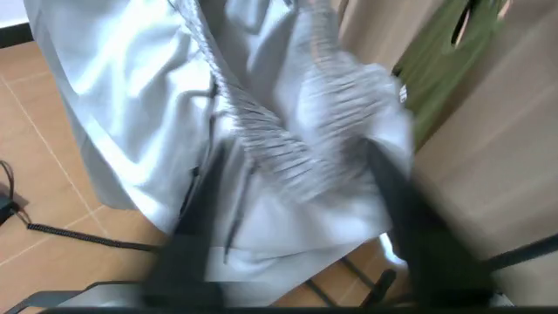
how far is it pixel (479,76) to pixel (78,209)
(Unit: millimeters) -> About 1283 mm.
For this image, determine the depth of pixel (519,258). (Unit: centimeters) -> About 47.3 cm.
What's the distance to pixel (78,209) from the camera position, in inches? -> About 40.6 in.
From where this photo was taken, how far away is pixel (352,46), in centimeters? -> About 78.1 cm.
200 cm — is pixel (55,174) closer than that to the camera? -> Yes.
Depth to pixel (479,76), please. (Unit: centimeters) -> About 58.5 cm.
